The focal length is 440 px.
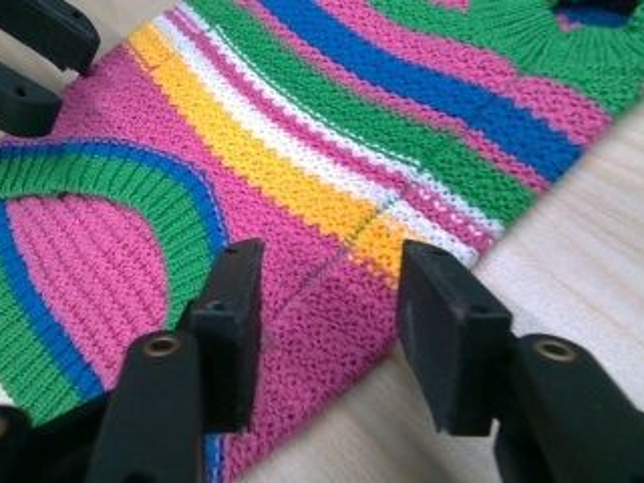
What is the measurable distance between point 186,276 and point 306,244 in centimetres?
3.7

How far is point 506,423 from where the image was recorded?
0.068 m

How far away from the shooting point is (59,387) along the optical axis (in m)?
0.112

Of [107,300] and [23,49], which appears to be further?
[23,49]

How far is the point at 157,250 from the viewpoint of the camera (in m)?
0.139

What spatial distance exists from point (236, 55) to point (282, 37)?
0.019 meters

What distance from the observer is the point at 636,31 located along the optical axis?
143 millimetres

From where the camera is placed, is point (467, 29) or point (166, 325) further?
point (467, 29)

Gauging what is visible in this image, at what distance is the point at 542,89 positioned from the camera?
5.47 inches

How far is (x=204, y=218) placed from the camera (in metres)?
0.138

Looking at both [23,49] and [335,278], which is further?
[23,49]

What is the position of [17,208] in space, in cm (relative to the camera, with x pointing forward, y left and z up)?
(15.6, 11.6, 1.3)

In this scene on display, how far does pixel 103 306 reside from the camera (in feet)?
0.437

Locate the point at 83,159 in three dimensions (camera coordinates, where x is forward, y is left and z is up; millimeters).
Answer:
(155, 88, 30)

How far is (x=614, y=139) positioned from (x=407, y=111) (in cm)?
6.1

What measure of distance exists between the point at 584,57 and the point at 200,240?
132 millimetres

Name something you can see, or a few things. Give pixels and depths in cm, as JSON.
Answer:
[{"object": "sweater", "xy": [314, 172], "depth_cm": 13.9}]

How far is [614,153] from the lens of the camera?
13.6 centimetres
